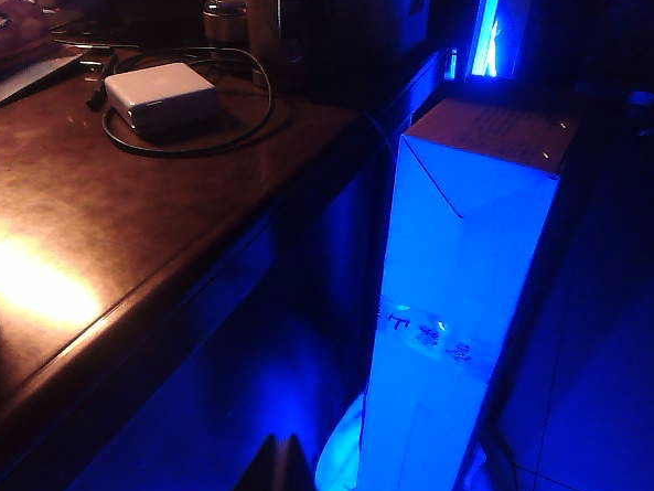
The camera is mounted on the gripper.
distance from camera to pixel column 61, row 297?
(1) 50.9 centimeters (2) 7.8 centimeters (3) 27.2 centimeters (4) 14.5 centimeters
3
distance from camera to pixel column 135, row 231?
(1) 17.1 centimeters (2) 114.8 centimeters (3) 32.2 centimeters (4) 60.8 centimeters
3
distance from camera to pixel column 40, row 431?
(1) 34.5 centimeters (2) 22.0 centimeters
2
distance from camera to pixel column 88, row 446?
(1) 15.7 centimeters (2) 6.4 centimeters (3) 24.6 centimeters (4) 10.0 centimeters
3
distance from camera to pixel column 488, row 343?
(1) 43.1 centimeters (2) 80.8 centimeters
1
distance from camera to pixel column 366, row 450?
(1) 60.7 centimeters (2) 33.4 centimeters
1
